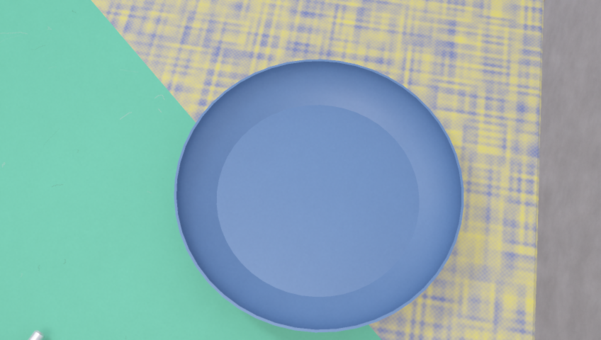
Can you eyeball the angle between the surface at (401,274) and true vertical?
59°
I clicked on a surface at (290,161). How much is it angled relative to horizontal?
0°
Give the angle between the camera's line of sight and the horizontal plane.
68°
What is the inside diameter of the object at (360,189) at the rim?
14 cm
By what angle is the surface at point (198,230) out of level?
38°
